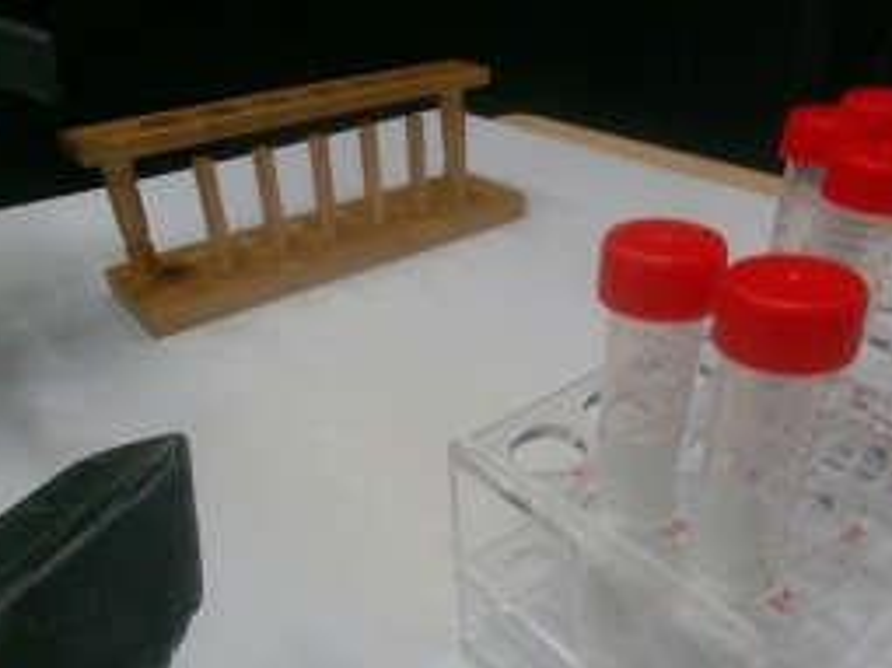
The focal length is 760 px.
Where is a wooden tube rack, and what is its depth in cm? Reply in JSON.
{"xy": [194, 285], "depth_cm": 38.1}
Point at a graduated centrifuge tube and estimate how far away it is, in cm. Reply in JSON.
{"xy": [792, 295], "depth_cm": 10.6}
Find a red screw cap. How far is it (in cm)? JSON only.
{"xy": [879, 176], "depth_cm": 15.7}
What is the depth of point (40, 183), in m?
1.089
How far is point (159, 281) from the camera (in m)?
0.384
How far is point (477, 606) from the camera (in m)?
0.195
